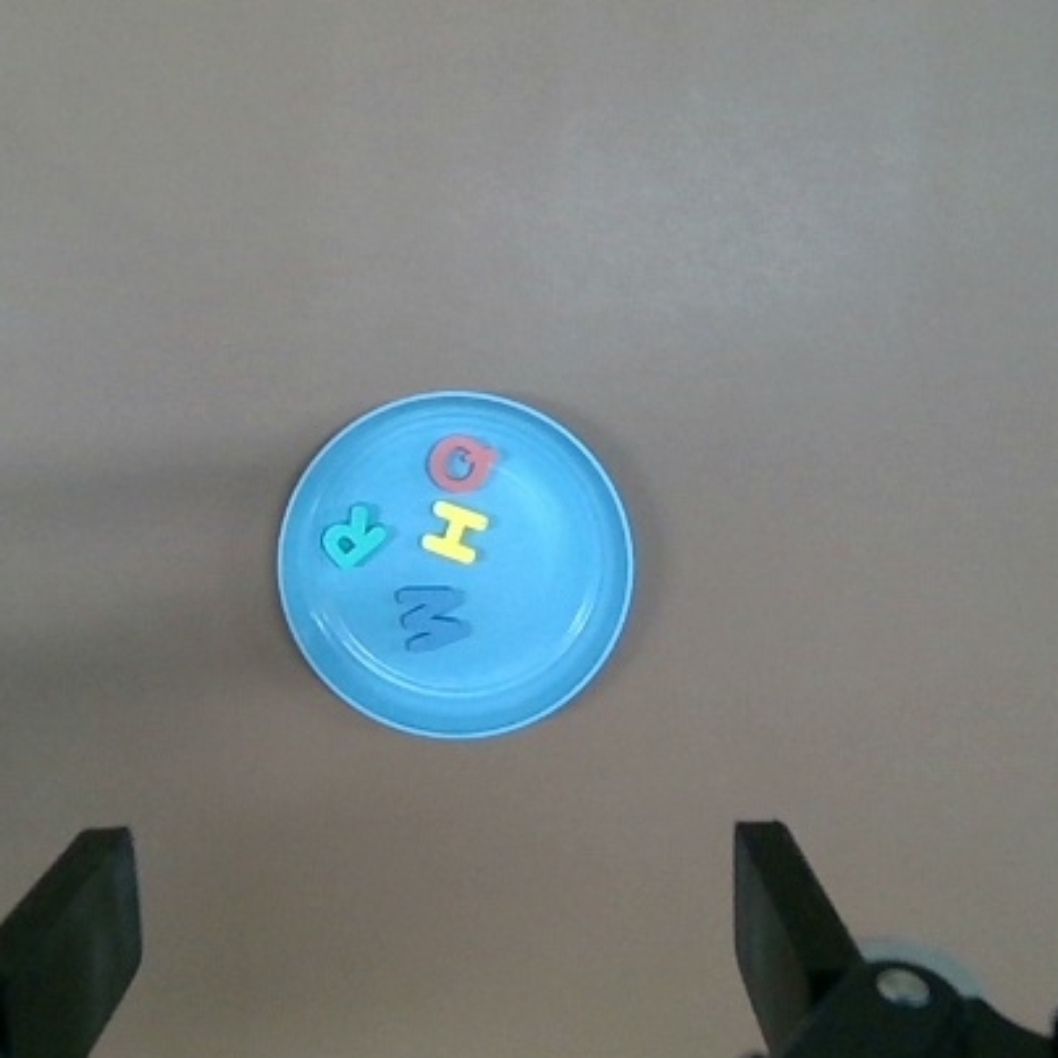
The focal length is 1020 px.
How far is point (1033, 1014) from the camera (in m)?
0.623
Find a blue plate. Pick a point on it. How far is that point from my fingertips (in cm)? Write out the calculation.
Where the fingertips would meet: pixel (437, 838), depth ≈ 16.4 cm
Blue plate: pixel (455, 550), depth ≈ 58.0 cm
Forward = object depth - fingertip depth = 58.0 - 16.4 = 41.6 cm
Right of the fingertips ≈ -1.7 cm
Down from the fingertips ≈ -1.4 cm
Total distance = sqrt(forward^2 + right^2 + down^2) = sqrt(41.6^2 + (-1.7)^2 + (-1.4)^2) = 41.7 cm
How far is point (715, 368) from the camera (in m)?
0.572
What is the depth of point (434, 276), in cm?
56.7
